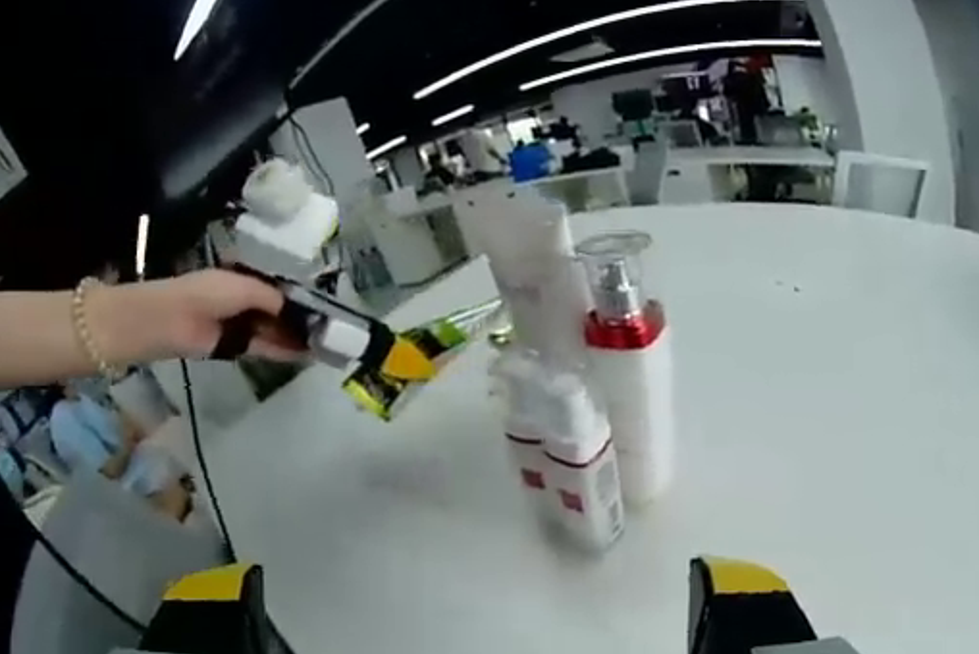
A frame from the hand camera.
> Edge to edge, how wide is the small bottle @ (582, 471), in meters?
It's about 0.034 meters across.
